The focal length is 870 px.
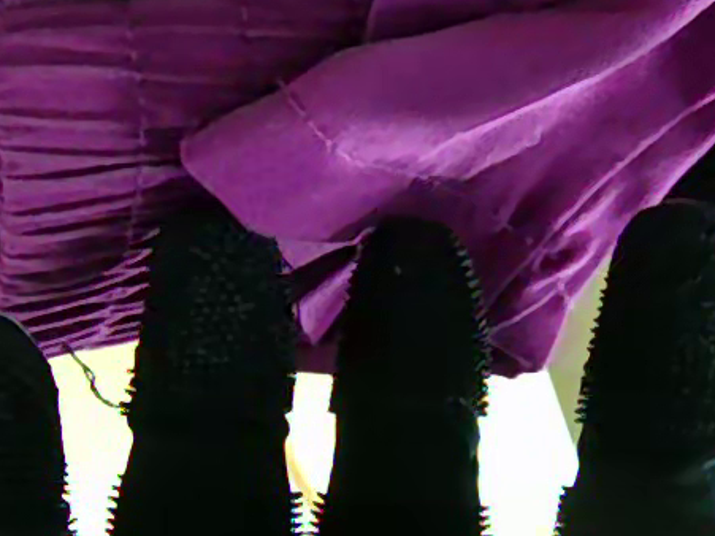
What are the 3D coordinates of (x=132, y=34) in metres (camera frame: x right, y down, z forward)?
(-0.024, -0.025, 0.097)

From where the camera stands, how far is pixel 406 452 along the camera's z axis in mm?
98

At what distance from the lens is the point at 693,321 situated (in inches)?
4.00

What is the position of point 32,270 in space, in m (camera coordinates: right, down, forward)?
(-0.040, 0.001, 0.110)

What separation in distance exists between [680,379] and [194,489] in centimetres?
5.7

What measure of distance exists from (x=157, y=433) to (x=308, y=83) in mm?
41

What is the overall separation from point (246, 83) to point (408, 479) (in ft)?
0.158

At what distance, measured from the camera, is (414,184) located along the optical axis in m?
0.107

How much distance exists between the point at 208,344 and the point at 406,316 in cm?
2.4

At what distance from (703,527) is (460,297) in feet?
0.129

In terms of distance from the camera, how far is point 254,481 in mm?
93

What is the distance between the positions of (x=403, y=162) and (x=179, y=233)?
2.7 centimetres

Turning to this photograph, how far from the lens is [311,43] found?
101 millimetres

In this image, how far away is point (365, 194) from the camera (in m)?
0.105

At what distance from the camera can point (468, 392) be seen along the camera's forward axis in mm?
103

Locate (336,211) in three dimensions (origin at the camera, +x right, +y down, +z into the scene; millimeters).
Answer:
(-2, -6, 106)

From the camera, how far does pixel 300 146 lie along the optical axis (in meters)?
0.098

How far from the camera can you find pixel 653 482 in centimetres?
9.8
